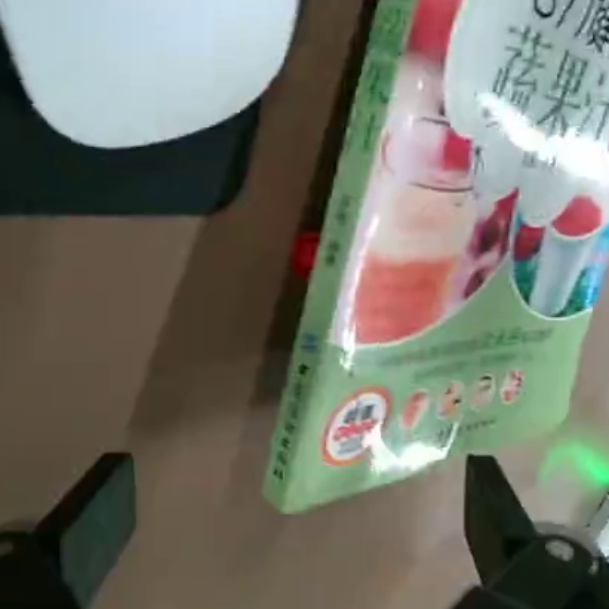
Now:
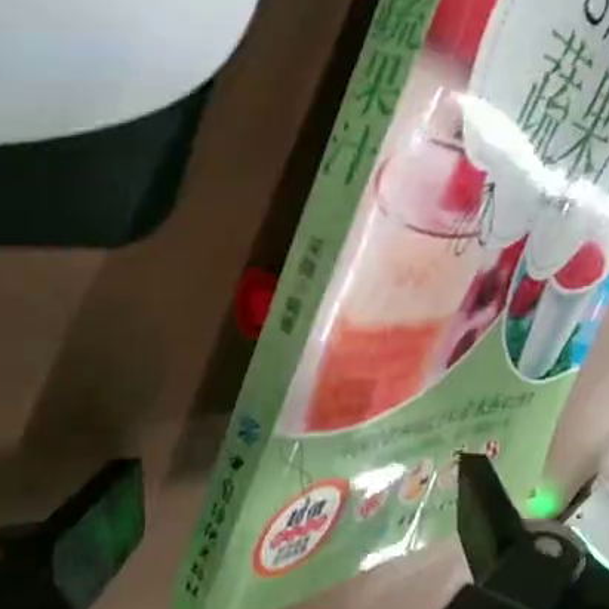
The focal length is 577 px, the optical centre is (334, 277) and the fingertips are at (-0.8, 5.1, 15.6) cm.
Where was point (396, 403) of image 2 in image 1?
[423, 326]
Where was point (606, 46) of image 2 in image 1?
[561, 32]
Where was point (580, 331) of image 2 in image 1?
[587, 274]
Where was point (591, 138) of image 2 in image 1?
[564, 106]
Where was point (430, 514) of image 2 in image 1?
[464, 432]
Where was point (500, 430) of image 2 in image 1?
[523, 362]
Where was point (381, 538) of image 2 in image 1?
[425, 447]
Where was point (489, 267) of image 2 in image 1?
[488, 216]
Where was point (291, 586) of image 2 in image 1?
[354, 476]
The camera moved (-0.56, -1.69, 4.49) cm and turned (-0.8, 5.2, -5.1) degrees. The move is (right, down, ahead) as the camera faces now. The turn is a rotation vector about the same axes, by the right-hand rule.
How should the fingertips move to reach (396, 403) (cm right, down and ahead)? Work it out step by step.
Match in image 1: (423, 326)
Lens distortion: small
Without the rotation = (423, 326) rotated by (0.8, -5.2, 5.1) degrees = (366, 323)
Disparity in y = 323 − 403 = -80 px
Pixels from centre = 323 − 277 = 46 px
Depth = (focal length × move down − pixels from centre × move ahead) ÷ disparity = (577 × (-1.69) − 46 × 4.49) ÷ (-80) = (-975.13 − 206.54) ÷ (-80) = -1181.67 ÷ (-80) = 14.8 cm
Right of the camera = (x − centre x) × depth ÷ focal length = (396 − 334) × 14.8 ÷ 577 = 1.6 cm
Down from the camera = (y − centre y) × depth ÷ focal length = (403 − 277) × 14.8 ÷ 577 = 3.2 cm
From the fingertips = (right, down, depth) − fingertips = (1.6, 3.2, 14.8) − (-0.8, 5.1, 15.6) = (2.4, -1.9, -0.8) cm
Between the fingers? no
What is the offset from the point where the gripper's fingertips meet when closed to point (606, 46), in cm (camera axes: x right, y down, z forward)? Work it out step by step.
Match in image 1: (561, 32)
Lens distortion: small
Without the rotation = (561, 32) rotated by (0.8, -5.2, 5.1) degrees = (524, 49)
Disparity in x = 524 − 606 = -82 px
Pixels from centre = 524 − 334 = 190 px
Depth = (focal length × move right − pixels from centre × move ahead) ÷ disparity = (577 × (-0.56) − 190 × 4.49) ÷ (-82) = (-323.12 − 853.1) ÷ (-82) = -1176.22 ÷ (-82) = 14.3 cm
Right of the camera = (x − centre x) × depth ÷ focal length = (606 − 334) × 14.3 ÷ 577 = 6.7 cm
Down from the camera = (y − centre y) × depth ÷ focal length = (46 − 277) × 14.3 ÷ 577 = -5.7 cm
From the fingertips = (right, down, depth) − fingertips = (6.7, -5.7, 14.3) − (-0.8, 5.1, 15.6) = (7.5, -10.8, -1.3) cm
Between the fingers? no
